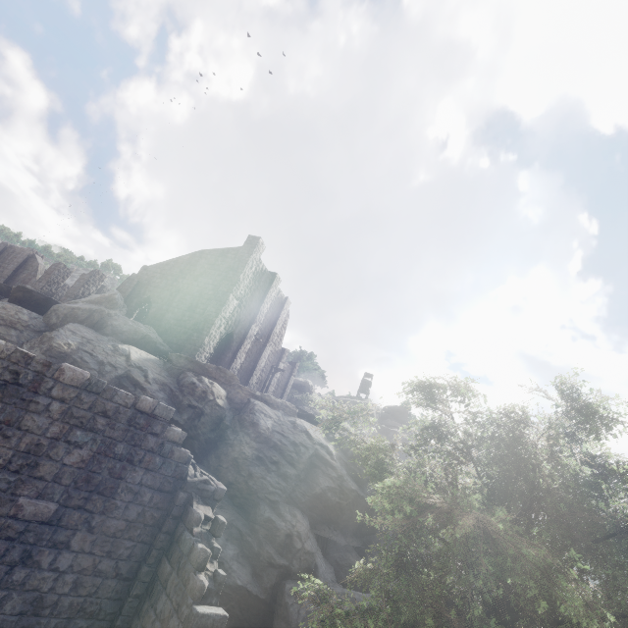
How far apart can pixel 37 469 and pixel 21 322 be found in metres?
13.3

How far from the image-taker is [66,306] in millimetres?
18266

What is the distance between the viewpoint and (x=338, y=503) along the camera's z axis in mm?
16906

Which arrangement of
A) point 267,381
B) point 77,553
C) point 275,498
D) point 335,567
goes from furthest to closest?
point 267,381 > point 335,567 > point 275,498 > point 77,553

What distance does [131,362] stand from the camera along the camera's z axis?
16484mm

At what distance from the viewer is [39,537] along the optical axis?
730 cm

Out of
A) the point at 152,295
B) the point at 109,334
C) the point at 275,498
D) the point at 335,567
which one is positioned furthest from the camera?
the point at 152,295

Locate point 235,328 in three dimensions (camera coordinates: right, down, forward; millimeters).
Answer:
(-6898, 1243, 27422)

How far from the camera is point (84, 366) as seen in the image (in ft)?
50.1

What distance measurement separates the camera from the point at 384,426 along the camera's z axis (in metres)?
73.9

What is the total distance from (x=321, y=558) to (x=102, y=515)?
36.9 ft

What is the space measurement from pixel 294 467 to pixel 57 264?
31300 millimetres

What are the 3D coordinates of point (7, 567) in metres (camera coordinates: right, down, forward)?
(-6.74, 5.58, 6.90)

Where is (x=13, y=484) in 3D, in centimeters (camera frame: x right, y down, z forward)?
(-685, 388, 715)

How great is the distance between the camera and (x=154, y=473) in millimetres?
8969

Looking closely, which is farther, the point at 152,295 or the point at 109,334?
the point at 152,295

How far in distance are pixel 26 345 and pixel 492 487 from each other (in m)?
20.4

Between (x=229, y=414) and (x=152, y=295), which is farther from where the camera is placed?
(x=152, y=295)

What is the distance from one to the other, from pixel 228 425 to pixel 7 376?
36.6 ft

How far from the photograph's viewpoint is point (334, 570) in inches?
650

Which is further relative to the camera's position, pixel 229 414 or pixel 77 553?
pixel 229 414

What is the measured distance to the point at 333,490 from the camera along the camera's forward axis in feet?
54.9

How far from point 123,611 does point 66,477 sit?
368 centimetres
